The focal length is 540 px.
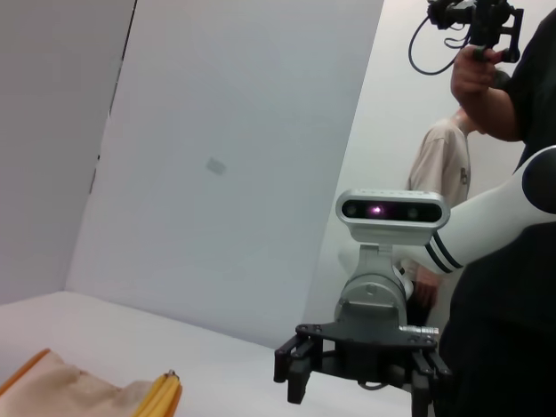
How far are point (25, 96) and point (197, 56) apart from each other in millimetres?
305

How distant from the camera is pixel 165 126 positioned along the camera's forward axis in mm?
915

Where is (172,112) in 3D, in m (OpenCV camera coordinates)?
(-0.178, -0.162, 0.915)

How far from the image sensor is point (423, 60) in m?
2.296

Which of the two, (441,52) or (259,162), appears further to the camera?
(441,52)

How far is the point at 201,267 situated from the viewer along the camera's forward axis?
90.3 cm

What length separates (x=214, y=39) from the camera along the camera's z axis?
910 millimetres

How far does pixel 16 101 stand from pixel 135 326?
35.5 centimetres

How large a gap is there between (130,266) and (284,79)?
40.5 cm

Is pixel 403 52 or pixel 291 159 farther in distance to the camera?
pixel 403 52

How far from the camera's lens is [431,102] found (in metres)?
2.269

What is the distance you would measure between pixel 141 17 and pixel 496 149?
5.689 feet

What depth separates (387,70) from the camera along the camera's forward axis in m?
2.288

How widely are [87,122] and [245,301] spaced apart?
38.4cm

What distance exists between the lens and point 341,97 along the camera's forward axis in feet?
2.901

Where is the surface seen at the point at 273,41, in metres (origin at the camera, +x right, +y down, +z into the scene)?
(-0.007, -0.276, 0.899)

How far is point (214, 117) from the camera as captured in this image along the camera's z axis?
0.907m

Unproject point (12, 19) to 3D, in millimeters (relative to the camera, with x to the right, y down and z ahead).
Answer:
(-313, -223, 643)

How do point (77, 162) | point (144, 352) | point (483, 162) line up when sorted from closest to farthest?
point (144, 352) < point (77, 162) < point (483, 162)

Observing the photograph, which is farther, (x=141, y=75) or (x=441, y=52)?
(x=441, y=52)

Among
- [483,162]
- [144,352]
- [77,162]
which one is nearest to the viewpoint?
[144,352]

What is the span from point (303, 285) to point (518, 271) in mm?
320

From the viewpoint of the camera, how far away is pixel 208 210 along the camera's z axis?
904 millimetres
